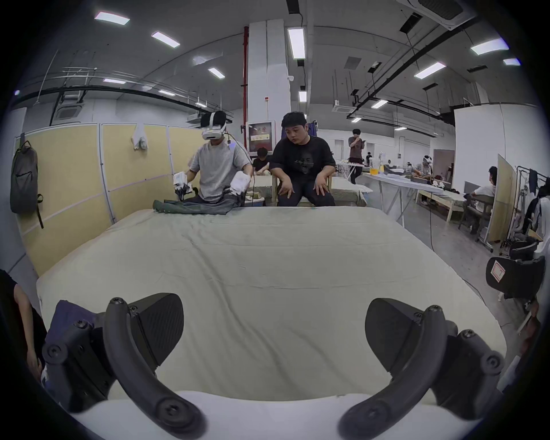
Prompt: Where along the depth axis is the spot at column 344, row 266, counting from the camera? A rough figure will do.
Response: about 47 centimeters

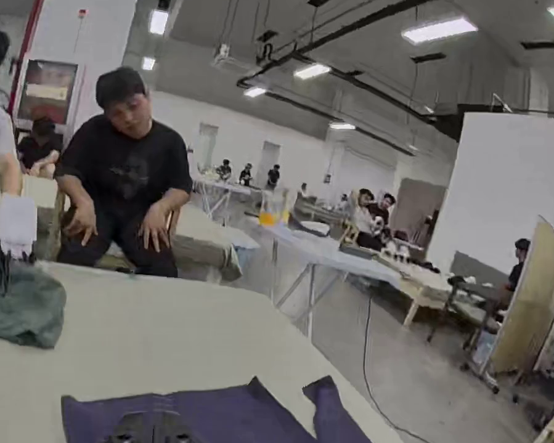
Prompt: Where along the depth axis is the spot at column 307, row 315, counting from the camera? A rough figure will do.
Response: about 147 centimeters

